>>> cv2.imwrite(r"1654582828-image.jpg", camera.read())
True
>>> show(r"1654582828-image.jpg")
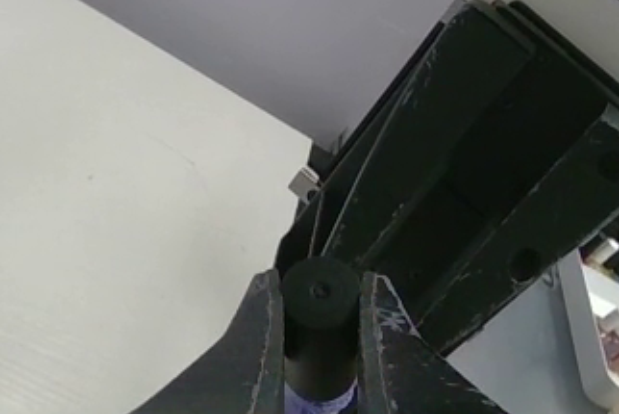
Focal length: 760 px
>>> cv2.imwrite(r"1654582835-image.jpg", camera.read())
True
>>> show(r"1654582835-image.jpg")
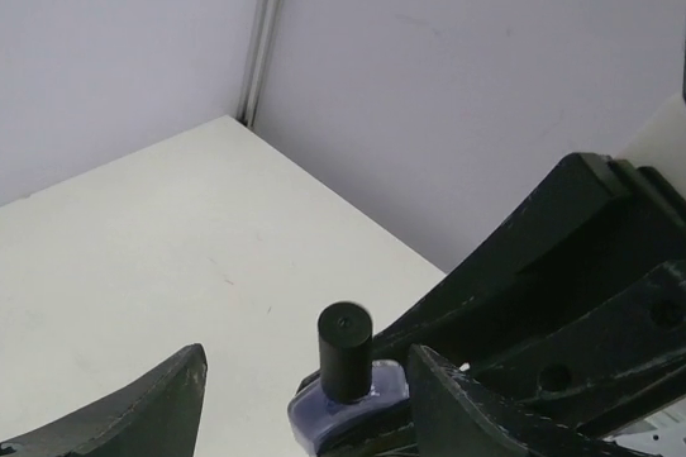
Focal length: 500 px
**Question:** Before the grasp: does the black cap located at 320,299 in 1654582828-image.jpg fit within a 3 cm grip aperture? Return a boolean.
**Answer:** True

